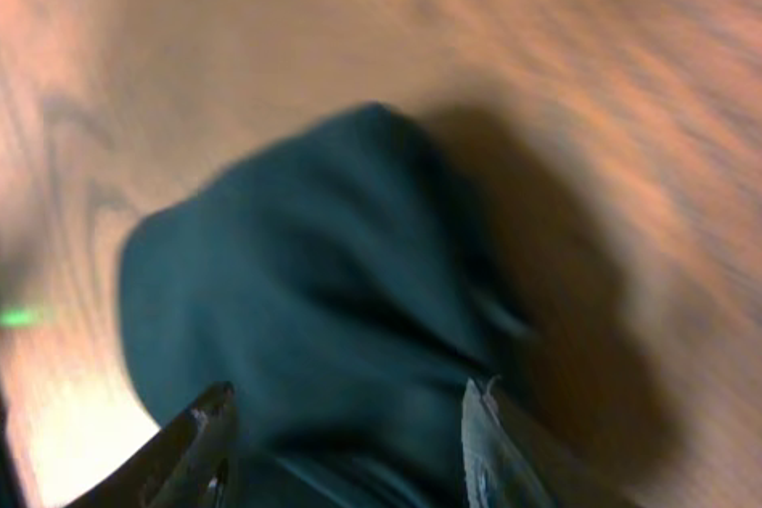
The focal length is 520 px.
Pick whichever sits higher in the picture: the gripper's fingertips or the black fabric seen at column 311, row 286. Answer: the black fabric seen at column 311, row 286
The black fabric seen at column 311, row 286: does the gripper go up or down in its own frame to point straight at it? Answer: down
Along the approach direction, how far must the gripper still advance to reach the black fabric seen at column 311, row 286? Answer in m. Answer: roughly 0.096 m
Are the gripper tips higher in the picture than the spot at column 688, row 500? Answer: yes
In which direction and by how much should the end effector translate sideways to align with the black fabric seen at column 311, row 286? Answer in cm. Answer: left by 1.4 cm
